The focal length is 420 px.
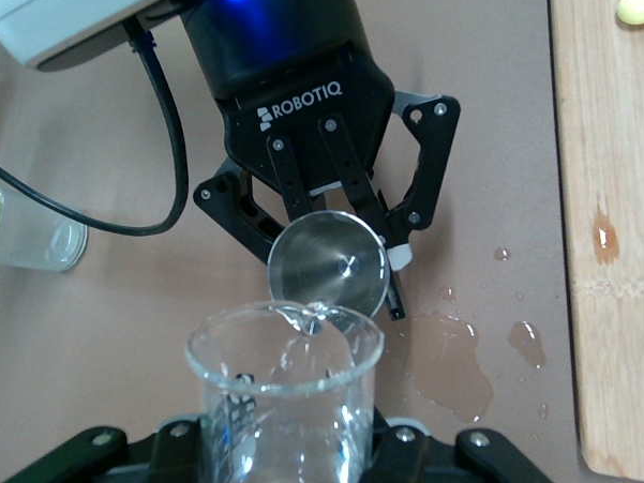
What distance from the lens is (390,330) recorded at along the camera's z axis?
0.281 metres

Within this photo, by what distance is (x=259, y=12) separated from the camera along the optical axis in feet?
0.512

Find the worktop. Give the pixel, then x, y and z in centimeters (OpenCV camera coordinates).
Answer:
(452, 363), at (8.2, 7.7, 25.9)

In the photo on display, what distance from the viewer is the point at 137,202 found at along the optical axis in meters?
0.415

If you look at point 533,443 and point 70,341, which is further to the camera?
point 70,341

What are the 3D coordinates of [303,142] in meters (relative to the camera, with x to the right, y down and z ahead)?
(-0.008, -0.044, 0.187)

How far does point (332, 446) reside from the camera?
11.0 centimetres

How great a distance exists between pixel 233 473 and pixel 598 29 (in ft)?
0.985

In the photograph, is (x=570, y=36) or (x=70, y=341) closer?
(x=570, y=36)

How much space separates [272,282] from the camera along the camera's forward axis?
0.169 meters

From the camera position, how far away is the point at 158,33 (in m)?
0.458

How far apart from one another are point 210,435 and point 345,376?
0.039 m

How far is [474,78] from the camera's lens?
29.2 cm

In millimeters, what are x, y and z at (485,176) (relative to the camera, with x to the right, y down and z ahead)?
(109, -44, 275)

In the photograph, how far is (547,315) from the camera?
0.242m

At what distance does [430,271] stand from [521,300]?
0.191 ft

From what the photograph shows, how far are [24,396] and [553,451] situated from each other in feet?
1.602

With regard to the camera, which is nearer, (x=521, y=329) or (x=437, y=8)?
(x=521, y=329)

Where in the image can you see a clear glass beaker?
(284,400)
